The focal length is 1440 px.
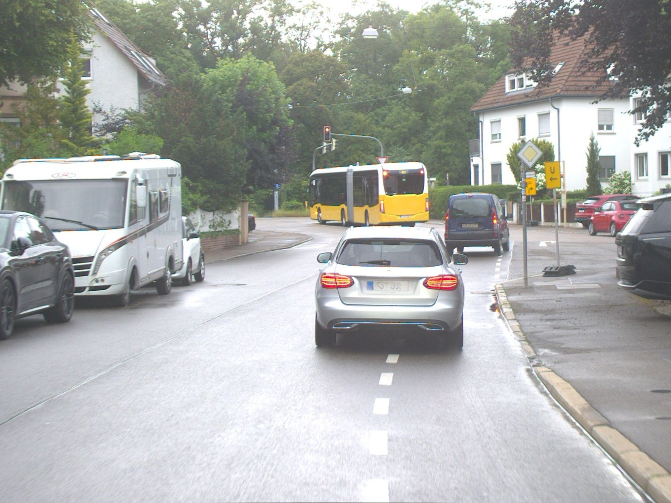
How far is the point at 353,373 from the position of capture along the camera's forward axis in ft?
51.0

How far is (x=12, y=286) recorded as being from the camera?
17711 mm

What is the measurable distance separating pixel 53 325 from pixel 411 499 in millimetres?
12786

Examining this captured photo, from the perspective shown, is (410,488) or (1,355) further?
(1,355)

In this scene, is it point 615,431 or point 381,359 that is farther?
point 381,359

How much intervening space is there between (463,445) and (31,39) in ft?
115

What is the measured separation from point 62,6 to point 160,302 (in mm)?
21835

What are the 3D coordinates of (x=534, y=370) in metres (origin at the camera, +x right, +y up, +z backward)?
(2.09, -1.25, -15.11)

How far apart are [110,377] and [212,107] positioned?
3922 centimetres

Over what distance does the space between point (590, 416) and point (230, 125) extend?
42860mm

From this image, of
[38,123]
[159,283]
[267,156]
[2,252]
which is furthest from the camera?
[267,156]

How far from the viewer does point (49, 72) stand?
4351cm

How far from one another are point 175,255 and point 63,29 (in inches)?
712

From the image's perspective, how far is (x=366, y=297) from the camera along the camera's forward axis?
16.0 m

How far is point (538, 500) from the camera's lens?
26.6 ft

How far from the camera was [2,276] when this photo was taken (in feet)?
58.2

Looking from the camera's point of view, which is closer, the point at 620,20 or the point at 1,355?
the point at 1,355

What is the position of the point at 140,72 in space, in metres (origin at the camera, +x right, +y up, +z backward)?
(-8.48, 7.72, -62.33)

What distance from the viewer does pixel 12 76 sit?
4434 centimetres

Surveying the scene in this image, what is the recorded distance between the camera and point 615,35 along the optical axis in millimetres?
22020

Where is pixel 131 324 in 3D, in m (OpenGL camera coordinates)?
(-2.88, -1.03, -20.36)

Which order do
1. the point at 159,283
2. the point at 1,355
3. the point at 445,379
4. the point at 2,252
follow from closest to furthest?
1. the point at 445,379
2. the point at 1,355
3. the point at 2,252
4. the point at 159,283

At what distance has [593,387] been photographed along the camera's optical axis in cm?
1279
